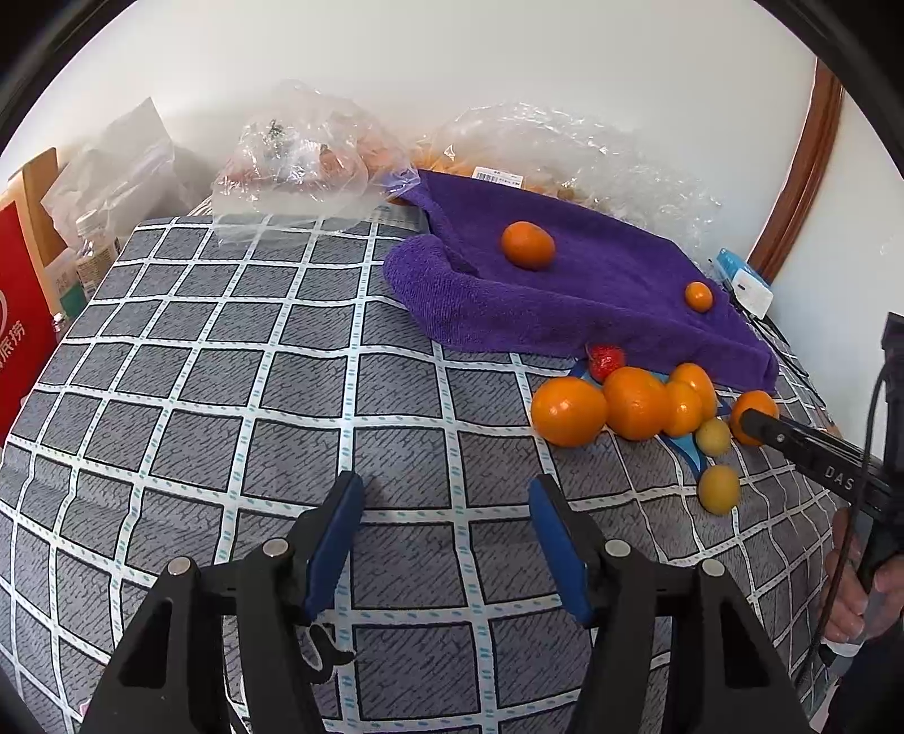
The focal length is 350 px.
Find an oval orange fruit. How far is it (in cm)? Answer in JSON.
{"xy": [569, 411], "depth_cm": 13.7}
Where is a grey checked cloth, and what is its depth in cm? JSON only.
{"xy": [202, 406], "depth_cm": 12.4}
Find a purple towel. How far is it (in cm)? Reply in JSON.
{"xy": [613, 284], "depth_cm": 27.1}
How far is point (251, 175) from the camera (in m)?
0.215
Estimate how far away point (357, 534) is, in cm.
10.9
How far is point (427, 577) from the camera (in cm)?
10.3
